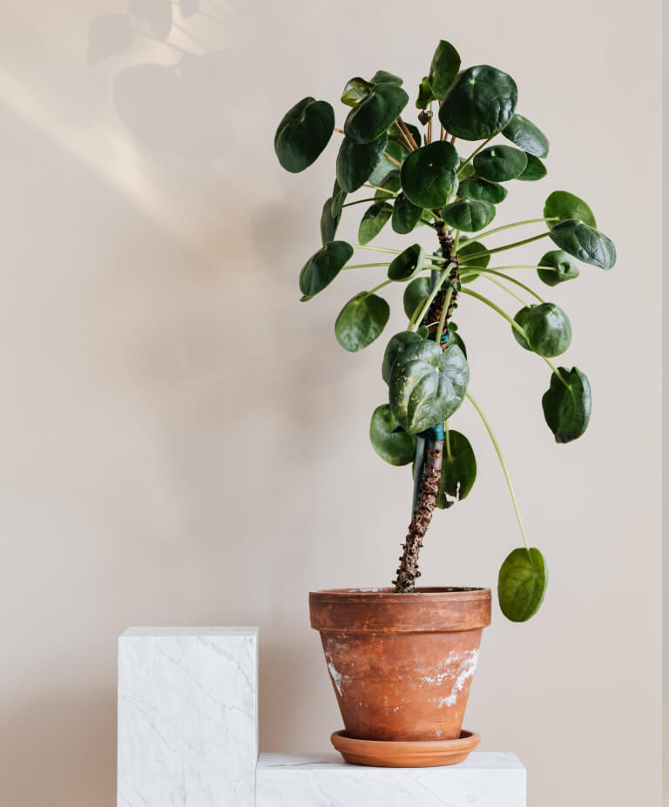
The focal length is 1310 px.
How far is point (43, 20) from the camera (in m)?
1.398
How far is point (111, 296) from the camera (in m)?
1.376
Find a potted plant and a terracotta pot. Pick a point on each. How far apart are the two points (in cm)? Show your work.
Potted plant: at (431, 370), depth ≈ 108.7 cm
Terracotta pot: at (402, 658), depth ≈ 114.2 cm
Difference in the image plane ≈ 25.1 cm
Depth difference = 114.2 - 108.7 = 5.5 cm
Total distance = √(difference in the image plane² + depth difference²) = √(25.1² + 5.5²) = 25.7 cm
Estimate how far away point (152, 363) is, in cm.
137.0
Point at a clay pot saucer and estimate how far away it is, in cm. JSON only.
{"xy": [405, 750], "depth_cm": 113.1}
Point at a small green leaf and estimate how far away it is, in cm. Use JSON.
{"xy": [567, 404], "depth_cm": 119.9}
